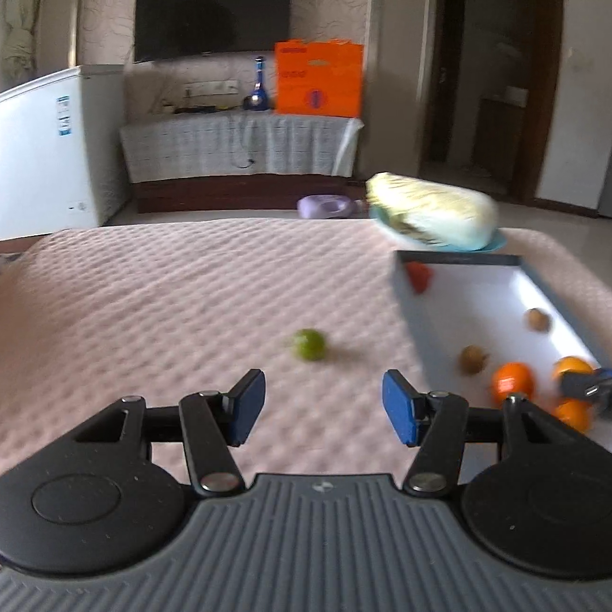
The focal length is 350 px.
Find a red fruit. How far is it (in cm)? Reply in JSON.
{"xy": [420, 275], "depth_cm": 36.9}
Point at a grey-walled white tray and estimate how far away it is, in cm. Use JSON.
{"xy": [478, 298], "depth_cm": 37.7}
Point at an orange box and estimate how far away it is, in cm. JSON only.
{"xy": [318, 75], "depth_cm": 141.5}
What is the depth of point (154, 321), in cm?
32.1
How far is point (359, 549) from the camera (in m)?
0.04
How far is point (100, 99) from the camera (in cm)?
131.0
